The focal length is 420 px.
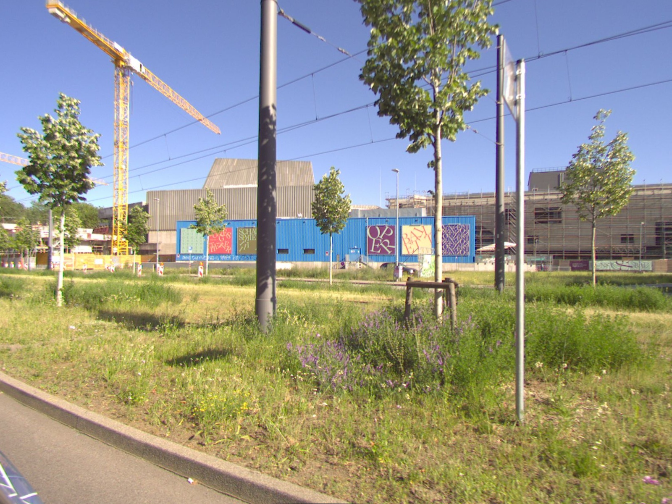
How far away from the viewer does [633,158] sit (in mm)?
13948

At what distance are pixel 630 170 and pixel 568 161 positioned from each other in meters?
1.80

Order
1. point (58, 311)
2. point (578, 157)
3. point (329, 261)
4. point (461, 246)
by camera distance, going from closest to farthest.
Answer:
point (58, 311)
point (578, 157)
point (461, 246)
point (329, 261)

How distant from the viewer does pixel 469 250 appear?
6086cm

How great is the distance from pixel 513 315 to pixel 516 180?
2.49 meters

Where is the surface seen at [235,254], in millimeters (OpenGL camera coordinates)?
(-16610, -394, -69019)

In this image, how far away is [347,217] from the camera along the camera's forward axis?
70.7ft

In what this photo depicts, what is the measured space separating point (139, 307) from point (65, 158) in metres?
4.66

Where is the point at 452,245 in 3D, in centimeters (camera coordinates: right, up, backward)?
(1700, 93, -6138)

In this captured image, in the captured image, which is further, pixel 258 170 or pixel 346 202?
pixel 346 202

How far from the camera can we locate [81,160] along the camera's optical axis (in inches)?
479

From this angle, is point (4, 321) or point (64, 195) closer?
point (4, 321)

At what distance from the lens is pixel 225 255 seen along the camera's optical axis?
227 ft

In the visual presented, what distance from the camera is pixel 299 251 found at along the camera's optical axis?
66545mm

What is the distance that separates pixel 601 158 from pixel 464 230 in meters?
48.1

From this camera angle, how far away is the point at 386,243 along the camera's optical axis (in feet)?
208

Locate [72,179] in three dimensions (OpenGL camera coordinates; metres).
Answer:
(-7.54, 2.03, -11.80)

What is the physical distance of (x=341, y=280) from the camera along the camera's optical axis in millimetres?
22593

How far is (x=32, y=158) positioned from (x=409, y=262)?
55191mm

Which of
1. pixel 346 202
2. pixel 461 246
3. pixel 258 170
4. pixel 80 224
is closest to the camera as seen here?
pixel 258 170

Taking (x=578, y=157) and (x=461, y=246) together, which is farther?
(x=461, y=246)

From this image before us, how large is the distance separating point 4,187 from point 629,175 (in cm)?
2543

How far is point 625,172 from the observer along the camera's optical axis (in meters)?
14.0
